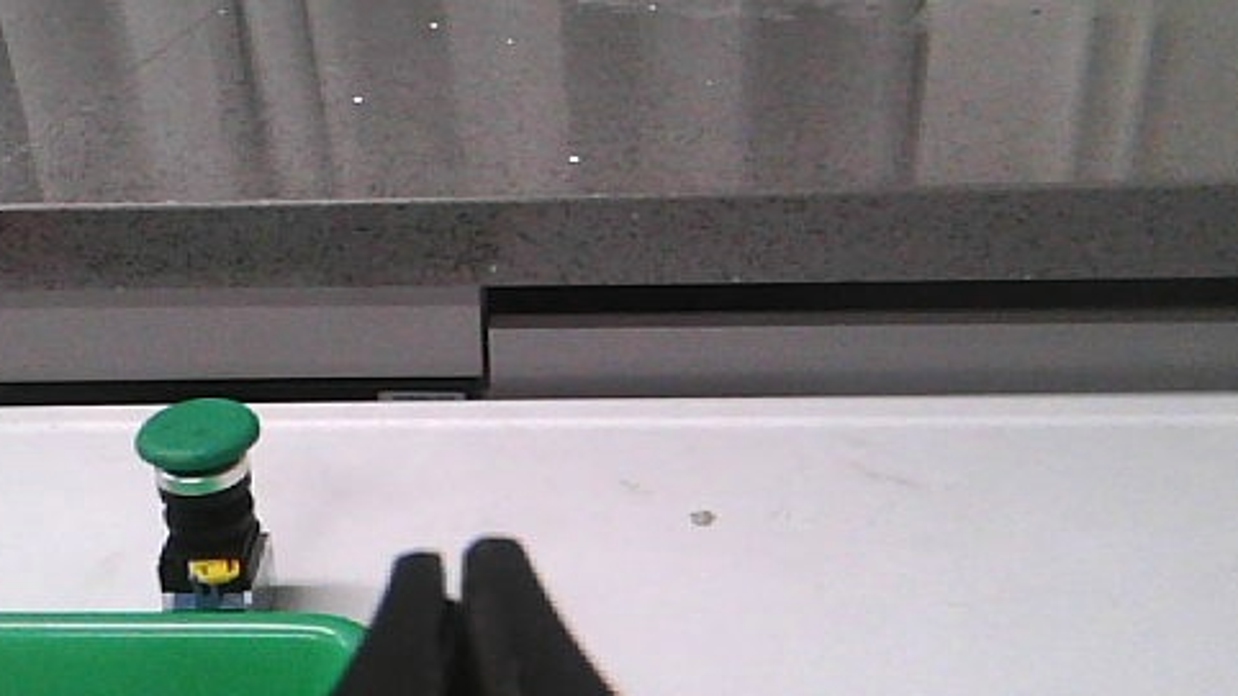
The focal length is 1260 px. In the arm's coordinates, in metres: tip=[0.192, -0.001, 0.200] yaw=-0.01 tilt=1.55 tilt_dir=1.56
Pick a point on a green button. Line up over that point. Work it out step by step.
Green button: at (201, 435)
Where the gripper would land: below the picture
Gap right in the picture ≈ -0.087 m
Gap up in the picture ≈ 0.253 m
Picture right, in the arm's axes = (cos(yaw), sin(yaw)) = (cos(-0.01), sin(-0.01)) = (1.000, -0.010)
Picture up, in the arm's axes = (-sin(yaw), cos(yaw)) = (0.010, 1.000)
Move = gap right × picture right + gap up × picture up = -0.087 × (1.000, -0.010) + 0.253 × (0.010, 1.000) = (-0.084, 0.254) m
Goal = tip + move = (0.192, -0.001) + (-0.084, 0.254) = (0.108, 0.253) m
Length of the move = √((-0.084)² + 0.254²) = 0.268 m
Lined up to begin with (within 0.02 m)? 0.268 ≥ 0.02, so no
